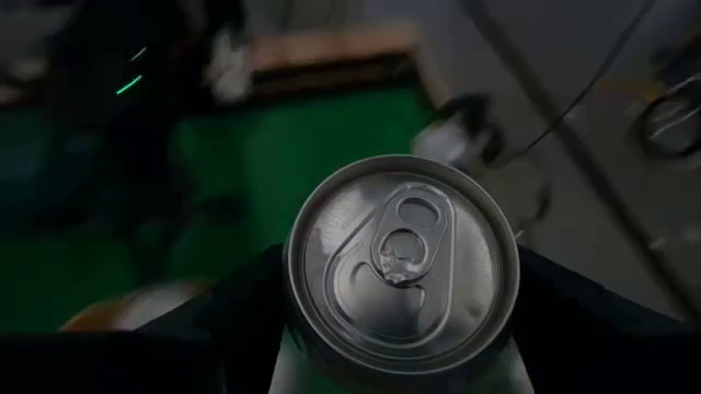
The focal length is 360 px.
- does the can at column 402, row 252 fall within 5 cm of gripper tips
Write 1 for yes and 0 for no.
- 1
